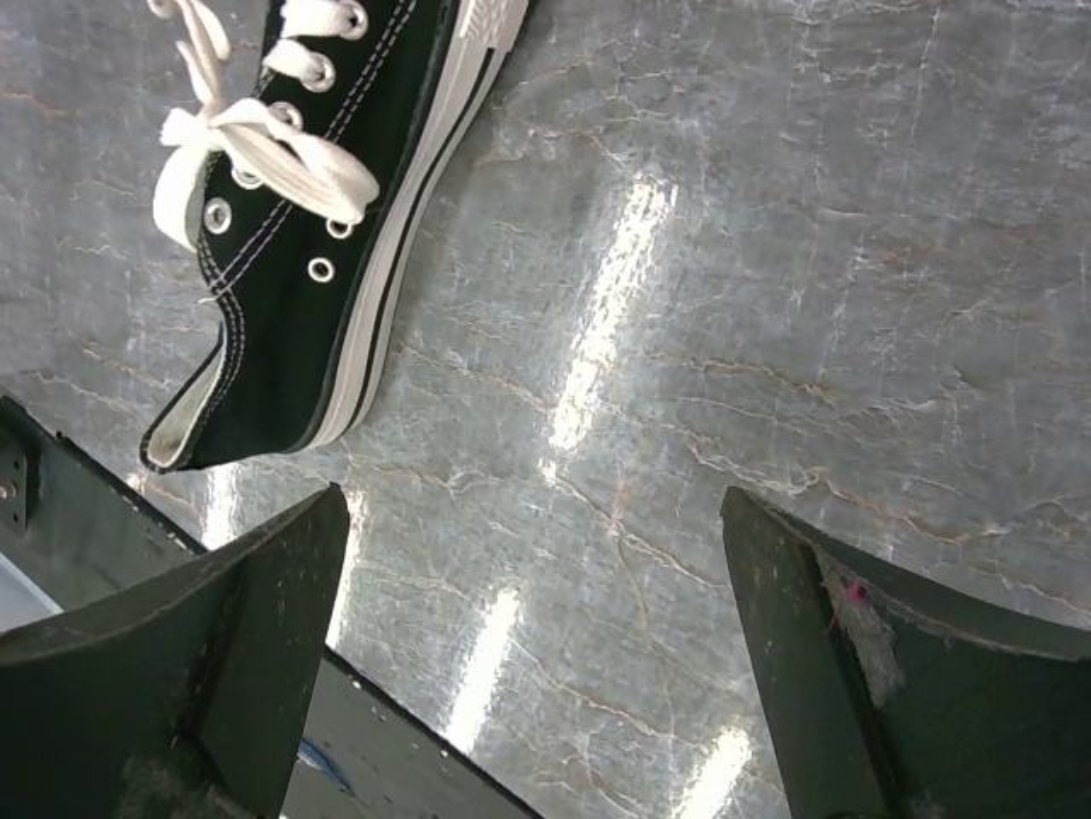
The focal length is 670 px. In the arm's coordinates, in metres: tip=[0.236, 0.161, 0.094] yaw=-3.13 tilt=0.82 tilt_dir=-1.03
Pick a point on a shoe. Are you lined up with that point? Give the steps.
Shoe: at (319, 169)
Where the gripper would land if lowered vertically: (653, 432)
Offset right in the image ≈ -0.076 m
Offset up in the image ≈ 0.080 m
Image right, in the arm's axes = (cos(yaw), sin(yaw)) = (cos(-3.13), sin(-3.13)) = (-1.000, -0.012)
Image up, in the arm's axes = (-sin(yaw), cos(yaw)) = (0.012, -1.000)
Move = offset right * image right + offset up * image up = -0.076 * (-1.000, -0.012) + 0.080 * (0.012, -1.000) = (0.077, -0.079) m
Target = tip + move = (0.236, 0.161) + (0.077, -0.079) = (0.313, 0.082) m
Length of the move = sqrt(0.077^2 + (-0.079)^2) = 0.110 m
Lined up (within 0.02 m)? 0.110 >= 0.02, so no
